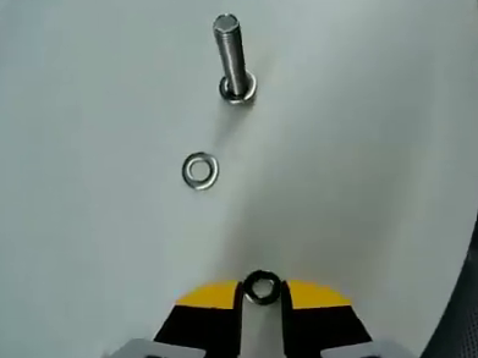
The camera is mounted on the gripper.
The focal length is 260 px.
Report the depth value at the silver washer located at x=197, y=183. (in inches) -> 5
